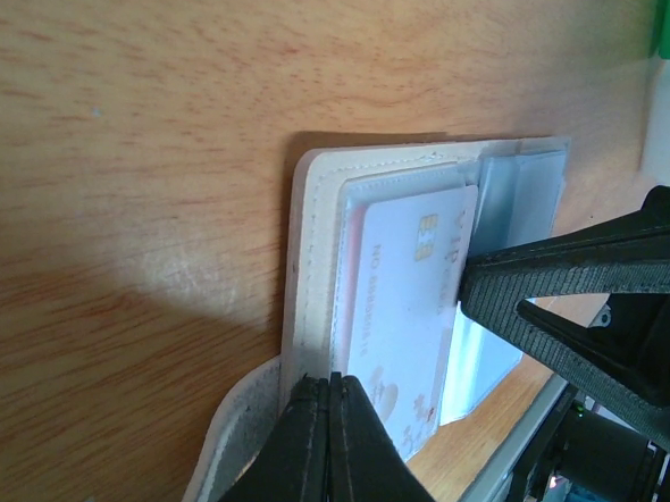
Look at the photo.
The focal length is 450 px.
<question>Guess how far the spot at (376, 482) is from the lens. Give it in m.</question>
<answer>I'd say 0.056 metres.</answer>
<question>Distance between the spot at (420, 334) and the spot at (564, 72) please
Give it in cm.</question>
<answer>About 12.5 centimetres, straight-line.</answer>
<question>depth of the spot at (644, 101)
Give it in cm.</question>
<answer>I'd estimate 31.8 centimetres.</answer>
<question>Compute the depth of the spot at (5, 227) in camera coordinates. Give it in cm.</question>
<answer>About 4.8 centimetres from the camera.</answer>
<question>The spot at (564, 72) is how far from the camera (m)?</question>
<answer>Close to 0.173 metres.</answer>
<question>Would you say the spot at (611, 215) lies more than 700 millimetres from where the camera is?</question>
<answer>No.</answer>
